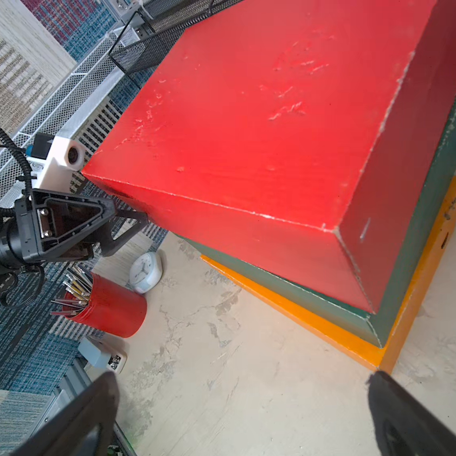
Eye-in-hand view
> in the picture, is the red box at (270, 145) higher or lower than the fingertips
Higher
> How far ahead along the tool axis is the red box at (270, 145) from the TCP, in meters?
0.112 meters
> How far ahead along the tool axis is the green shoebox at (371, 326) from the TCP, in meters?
0.114 meters
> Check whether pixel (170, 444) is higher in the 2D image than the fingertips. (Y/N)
N
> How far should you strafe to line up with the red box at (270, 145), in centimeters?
Right 1.5 centimeters
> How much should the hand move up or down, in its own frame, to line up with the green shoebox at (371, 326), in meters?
Down 0.080 meters
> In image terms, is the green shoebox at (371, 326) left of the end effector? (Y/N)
N
